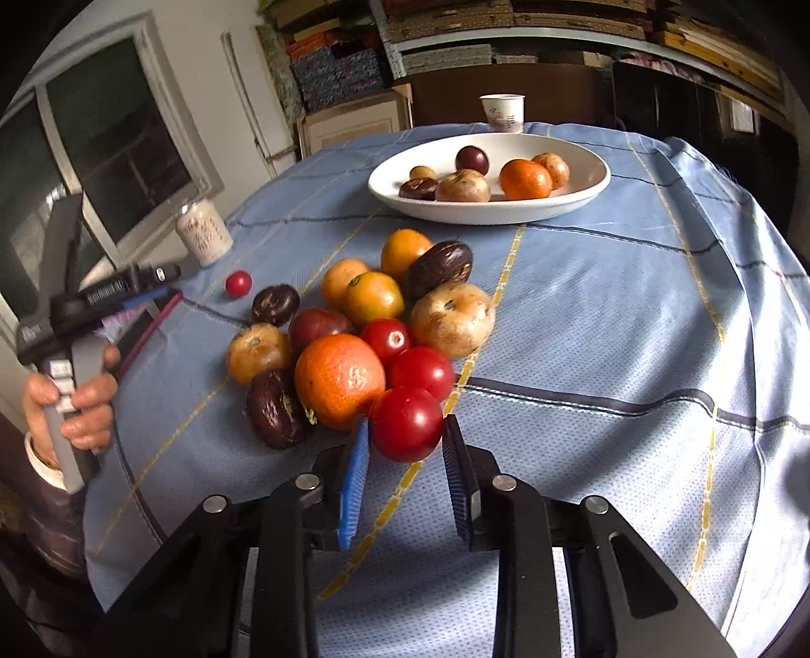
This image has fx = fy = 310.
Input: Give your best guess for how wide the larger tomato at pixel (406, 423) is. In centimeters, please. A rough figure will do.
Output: 3 cm
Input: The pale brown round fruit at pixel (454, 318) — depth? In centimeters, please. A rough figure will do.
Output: 15 cm
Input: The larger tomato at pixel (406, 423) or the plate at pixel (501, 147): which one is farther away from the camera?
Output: the plate
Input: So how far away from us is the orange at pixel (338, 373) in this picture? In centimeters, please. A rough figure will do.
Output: 13 cm
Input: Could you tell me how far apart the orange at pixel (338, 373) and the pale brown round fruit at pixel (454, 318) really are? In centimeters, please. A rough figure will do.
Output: 6 cm
